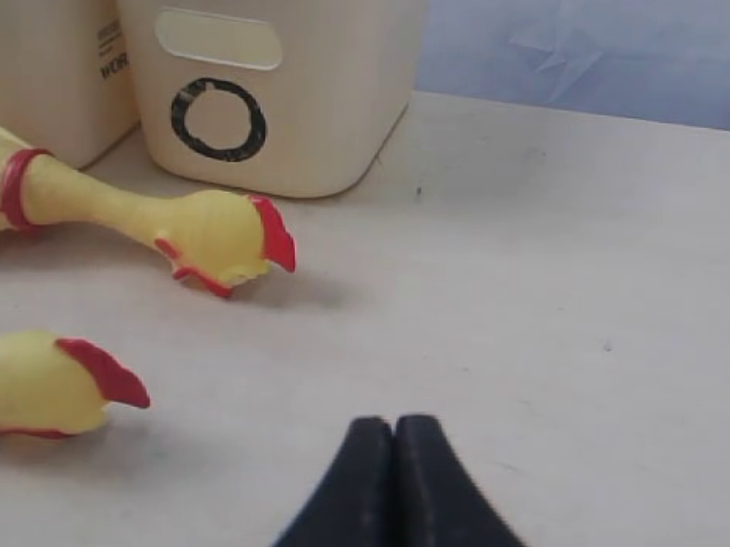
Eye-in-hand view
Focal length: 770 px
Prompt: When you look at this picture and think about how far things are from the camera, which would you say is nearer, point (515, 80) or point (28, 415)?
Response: point (28, 415)

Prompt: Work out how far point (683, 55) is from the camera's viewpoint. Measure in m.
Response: 0.727

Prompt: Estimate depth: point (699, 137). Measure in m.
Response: 0.626

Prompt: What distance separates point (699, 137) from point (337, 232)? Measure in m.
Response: 0.335

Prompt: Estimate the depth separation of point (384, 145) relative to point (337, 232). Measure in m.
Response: 0.101

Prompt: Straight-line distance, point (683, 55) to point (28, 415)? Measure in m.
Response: 0.659

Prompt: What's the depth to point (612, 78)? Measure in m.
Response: 0.758

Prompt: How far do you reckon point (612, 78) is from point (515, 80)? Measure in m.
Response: 0.096

